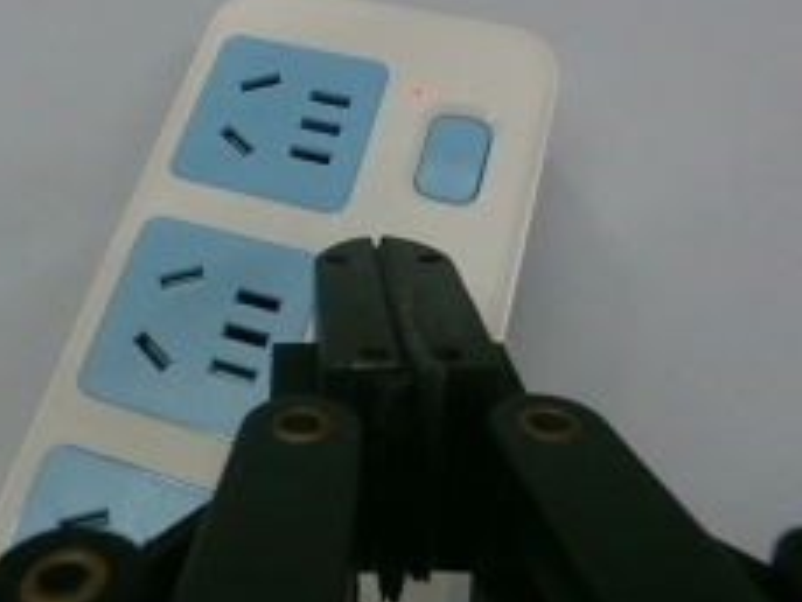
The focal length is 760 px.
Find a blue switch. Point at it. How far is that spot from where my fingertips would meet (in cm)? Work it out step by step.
Where the fingertips would meet: at (380, 299), depth ≈ 11.4 cm
Blue switch: at (450, 162), depth ≈ 13.6 cm
Forward = object depth − fingertip depth = 13.6 − 11.4 = 2.2 cm
Right of the fingertips ≈ 1.4 cm
Down from the fingertips ≈ -2.3 cm
Distance = √(forward² + right² + down²) = √(2.2² + 1.4² + (-2.3)²) = 3.5 cm
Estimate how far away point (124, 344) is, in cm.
12.7
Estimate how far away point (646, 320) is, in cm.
15.1
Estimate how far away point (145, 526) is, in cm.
11.5
